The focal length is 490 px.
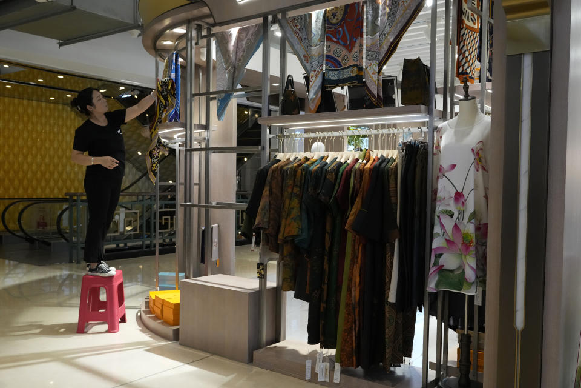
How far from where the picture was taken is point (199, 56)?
4609 mm

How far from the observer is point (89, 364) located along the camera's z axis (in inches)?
128

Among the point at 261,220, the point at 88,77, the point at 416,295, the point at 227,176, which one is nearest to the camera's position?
the point at 416,295

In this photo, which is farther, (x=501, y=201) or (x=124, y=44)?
(x=124, y=44)

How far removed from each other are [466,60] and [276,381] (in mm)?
2123

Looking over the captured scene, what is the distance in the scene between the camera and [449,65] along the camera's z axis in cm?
272

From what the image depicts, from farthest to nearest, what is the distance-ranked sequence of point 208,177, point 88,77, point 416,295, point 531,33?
point 88,77, point 208,177, point 416,295, point 531,33

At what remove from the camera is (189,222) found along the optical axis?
3900 mm

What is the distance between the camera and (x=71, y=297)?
16.9 feet

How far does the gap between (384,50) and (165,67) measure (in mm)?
2131

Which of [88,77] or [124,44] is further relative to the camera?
[88,77]

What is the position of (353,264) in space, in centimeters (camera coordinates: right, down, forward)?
(35, 40, 275)

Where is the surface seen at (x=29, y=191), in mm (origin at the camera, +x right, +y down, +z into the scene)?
(-5360, -56, 10109)

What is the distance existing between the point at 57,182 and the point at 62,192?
234 mm

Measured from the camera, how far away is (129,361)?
3.31 metres

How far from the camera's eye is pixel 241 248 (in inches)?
381

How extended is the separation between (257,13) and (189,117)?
3.18ft

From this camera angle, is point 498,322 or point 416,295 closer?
point 498,322

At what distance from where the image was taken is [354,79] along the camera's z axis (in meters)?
2.87

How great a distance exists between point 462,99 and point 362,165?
2.07 ft

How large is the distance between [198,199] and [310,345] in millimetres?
1595

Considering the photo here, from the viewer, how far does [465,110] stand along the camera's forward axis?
2428mm

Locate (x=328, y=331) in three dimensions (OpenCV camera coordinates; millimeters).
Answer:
(219, 792, 2840)
